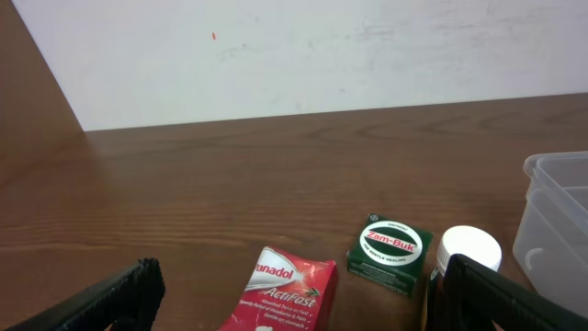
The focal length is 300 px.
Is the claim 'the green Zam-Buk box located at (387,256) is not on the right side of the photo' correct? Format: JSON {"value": "no"}
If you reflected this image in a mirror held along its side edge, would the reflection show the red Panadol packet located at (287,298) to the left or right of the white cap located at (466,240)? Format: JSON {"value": "right"}
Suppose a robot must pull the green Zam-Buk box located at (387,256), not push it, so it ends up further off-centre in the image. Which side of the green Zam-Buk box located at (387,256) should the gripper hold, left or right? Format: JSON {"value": "right"}
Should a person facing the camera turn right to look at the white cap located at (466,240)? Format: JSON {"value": "no"}
